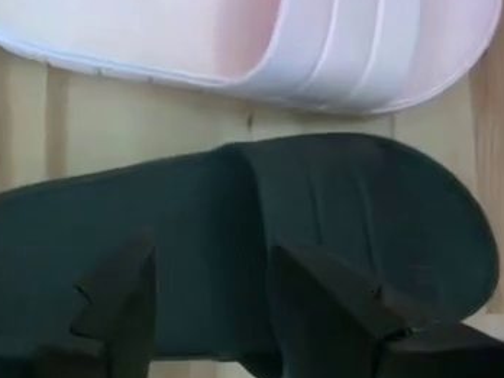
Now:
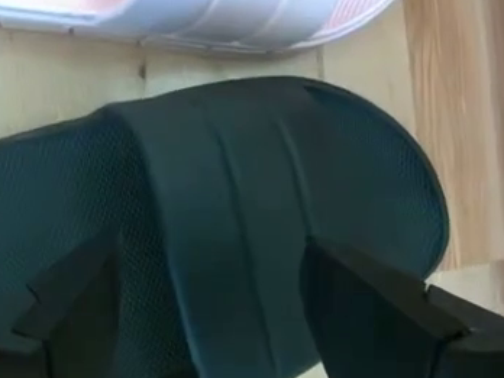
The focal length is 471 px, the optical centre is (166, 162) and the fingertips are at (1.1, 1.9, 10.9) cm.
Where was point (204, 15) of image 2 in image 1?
[302, 87]
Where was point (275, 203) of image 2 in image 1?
[346, 226]
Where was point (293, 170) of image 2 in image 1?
[362, 203]
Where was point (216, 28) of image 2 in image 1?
[310, 96]
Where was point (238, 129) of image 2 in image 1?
[321, 170]
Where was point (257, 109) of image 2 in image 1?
[337, 157]
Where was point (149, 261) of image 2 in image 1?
[252, 261]
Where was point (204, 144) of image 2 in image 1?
[297, 177]
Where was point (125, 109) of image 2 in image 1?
[237, 148]
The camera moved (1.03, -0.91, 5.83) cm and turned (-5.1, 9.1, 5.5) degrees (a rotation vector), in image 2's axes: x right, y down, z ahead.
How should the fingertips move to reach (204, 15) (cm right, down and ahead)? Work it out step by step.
In image 1: (302, 87)
Lens distortion: small
Corrected for the turn = (302, 87) rotated by (5.1, -9.1, -5.5) degrees = (216, 37)
Disparity in y = 37 - 15 = 22 px
Pixels from centre = 37 - 162 = -125 px
Depth = (focal length * move down - pixels from centre * move ahead) / disparity = (471 * (-0.91) - (-125) * 5.83) / 22 = (-428.61 - (-728.75)) / 22 = 300.14 / 22 = 13.6 cm
Right of the camera = (x - centre x) * depth / focal length = (204 - 166) * 13.6 / 471 = 1.1 cm
Down from the camera = (y - centre y) * depth / focal length = (15 - 162) * 13.6 / 471 = -4.2 cm
From the fingertips = (right, down, depth) - fingertips = (1.1, -4.2, 13.6) - (1.1, 1.9, 10.9) = (0.0, -6.1, 2.7) cm
If I closed now, would that point be between the fingertips? no
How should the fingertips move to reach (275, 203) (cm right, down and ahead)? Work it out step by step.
In image 1: (346, 226)
Lens distortion: small
Corrected for the turn = (346, 226) rotated by (5.1, -9.1, -5.5) degrees = (267, 169)
Disparity in y = 169 - 203 = -34 px
Pixels from centre = 169 - 162 = 7 px
Depth = (focal length * move down - pixels from centre * move ahead) / disparity = (471 * (-0.91) - 7 * 5.83) / (-34) = (-428.61 - 40.81) / (-34) = -469.42 / (-34) = 13.8 cm
Right of the camera = (x - centre x) * depth / focal length = (275 - 166) * 13.8 / 471 = 3.2 cm
Down from the camera = (y - centre y) * depth / focal length = (203 - 162) * 13.8 / 471 = 1.2 cm
From the fingertips = (right, down, depth) - fingertips = (3.2, 1.2, 13.8) - (1.1, 1.9, 10.9) = (2.1, -0.7, 2.9) cm
If I closed now, would that point be between the fingertips? no
